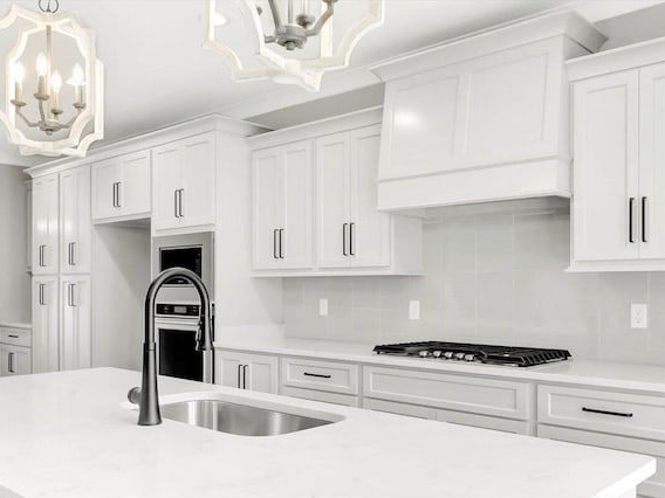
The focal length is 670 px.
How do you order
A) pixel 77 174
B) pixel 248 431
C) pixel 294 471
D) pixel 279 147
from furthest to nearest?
pixel 77 174 → pixel 279 147 → pixel 248 431 → pixel 294 471

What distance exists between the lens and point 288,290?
15.8 feet

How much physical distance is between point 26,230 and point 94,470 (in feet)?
20.3

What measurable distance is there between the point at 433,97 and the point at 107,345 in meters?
3.78

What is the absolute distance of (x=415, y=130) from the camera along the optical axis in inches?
138

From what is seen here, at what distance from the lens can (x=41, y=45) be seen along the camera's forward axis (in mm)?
3747

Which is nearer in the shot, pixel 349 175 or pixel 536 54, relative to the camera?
pixel 536 54

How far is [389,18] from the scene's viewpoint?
337cm

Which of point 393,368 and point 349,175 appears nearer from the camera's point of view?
point 393,368

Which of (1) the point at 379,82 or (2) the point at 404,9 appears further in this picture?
(1) the point at 379,82

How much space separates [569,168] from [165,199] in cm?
300

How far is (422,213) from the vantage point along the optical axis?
3.81 meters

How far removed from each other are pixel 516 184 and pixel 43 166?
15.6ft

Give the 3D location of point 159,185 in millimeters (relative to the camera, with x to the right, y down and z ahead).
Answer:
(-1289, -476, 5030)

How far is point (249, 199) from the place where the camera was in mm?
4704

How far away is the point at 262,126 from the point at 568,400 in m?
2.91

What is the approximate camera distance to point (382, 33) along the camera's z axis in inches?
141

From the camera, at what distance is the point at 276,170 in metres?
4.49

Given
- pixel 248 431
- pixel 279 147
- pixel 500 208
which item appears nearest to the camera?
pixel 248 431

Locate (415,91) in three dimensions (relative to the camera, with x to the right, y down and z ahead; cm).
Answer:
(43, -83, 353)

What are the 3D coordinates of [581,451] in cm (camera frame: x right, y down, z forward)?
(57, 47, 154)

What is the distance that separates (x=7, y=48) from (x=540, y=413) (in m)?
3.45

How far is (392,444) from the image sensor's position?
5.27ft
